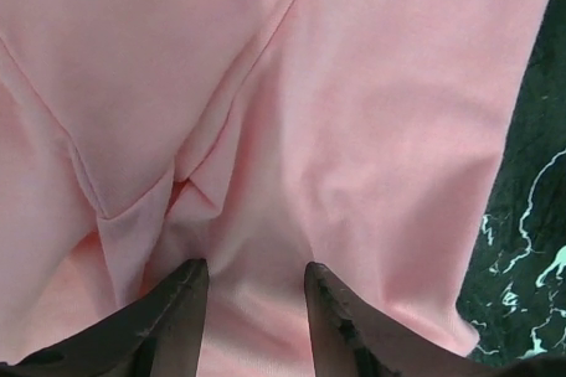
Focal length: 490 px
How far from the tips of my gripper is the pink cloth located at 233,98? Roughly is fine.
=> 54 millimetres, roughly.
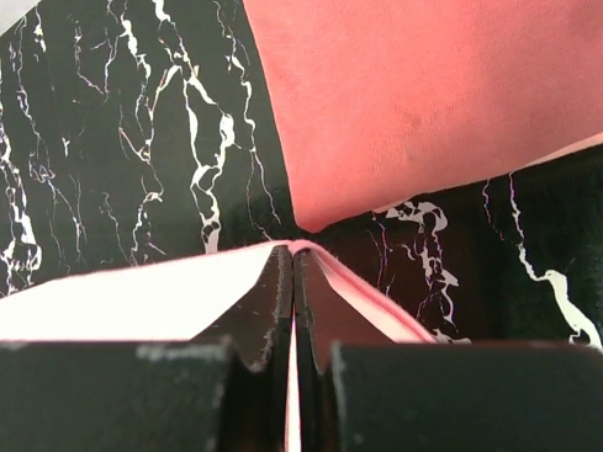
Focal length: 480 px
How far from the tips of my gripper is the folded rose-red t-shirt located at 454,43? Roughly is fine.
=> 86 millimetres, roughly.
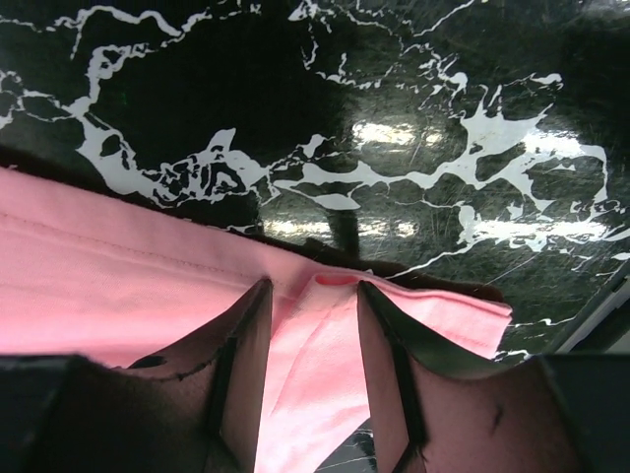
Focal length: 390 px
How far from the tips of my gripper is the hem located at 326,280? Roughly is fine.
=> 6 millimetres, roughly.
